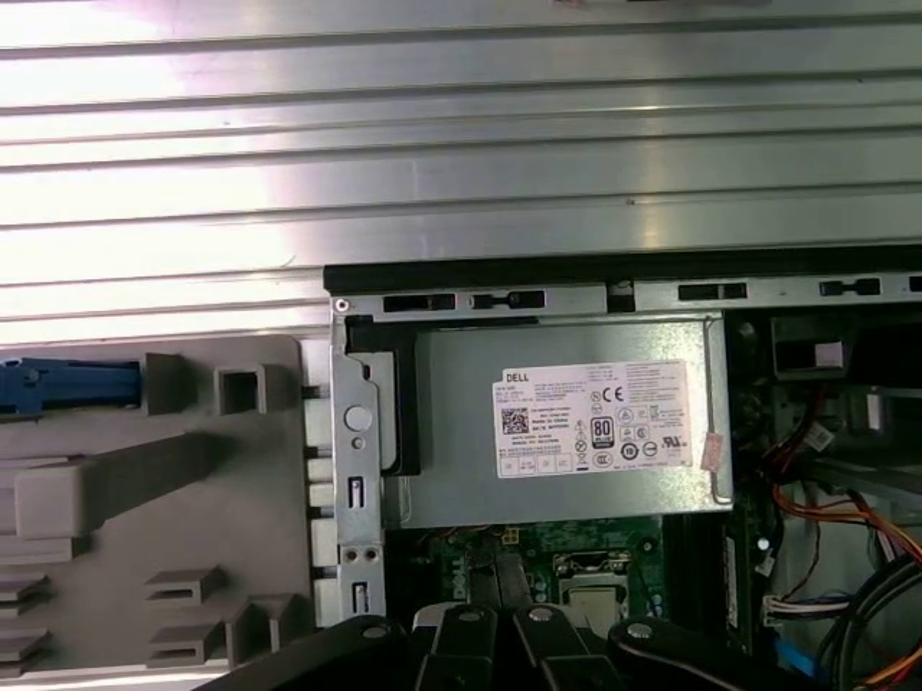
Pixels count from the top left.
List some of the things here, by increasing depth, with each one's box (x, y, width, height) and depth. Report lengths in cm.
- blue plastic tool: [0, 357, 141, 60], 24.6 cm
- green motherboard: [426, 518, 241, 113], 35.6 cm

